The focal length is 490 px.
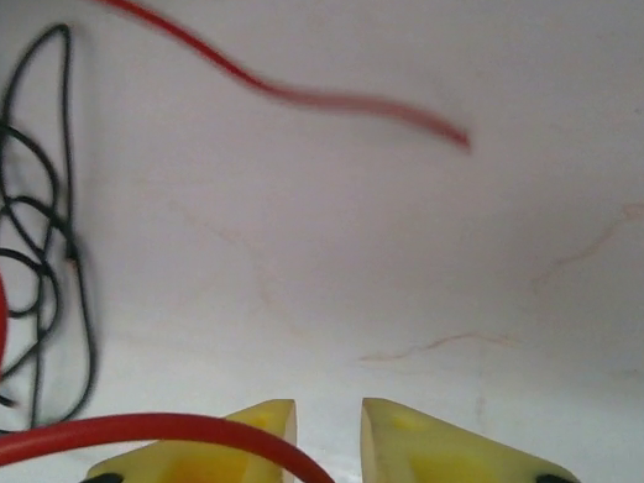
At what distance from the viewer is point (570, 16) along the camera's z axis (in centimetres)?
12.2

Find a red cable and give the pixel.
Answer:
(177,428)

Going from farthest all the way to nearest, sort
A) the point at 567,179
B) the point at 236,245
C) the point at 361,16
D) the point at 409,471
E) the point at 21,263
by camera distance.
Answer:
the point at 21,263 > the point at 236,245 > the point at 361,16 > the point at 567,179 > the point at 409,471

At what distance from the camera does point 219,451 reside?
0.232 feet

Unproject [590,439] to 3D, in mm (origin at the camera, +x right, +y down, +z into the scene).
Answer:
(68, 50, 121)

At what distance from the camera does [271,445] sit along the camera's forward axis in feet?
0.22

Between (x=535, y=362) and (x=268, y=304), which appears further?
(x=268, y=304)

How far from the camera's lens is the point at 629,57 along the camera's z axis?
0.382ft

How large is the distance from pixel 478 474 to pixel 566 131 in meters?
0.09

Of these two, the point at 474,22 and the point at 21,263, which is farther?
the point at 21,263

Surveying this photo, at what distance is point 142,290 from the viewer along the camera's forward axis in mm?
184

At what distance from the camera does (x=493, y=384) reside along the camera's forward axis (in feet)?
0.43

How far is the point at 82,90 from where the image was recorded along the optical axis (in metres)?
0.20

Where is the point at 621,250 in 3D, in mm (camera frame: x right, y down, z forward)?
(73, 2, 117)

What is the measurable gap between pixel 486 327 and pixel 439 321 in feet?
0.04

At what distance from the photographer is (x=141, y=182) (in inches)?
7.22

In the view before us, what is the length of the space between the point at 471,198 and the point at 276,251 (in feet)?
0.21

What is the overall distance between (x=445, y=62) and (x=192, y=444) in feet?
0.38
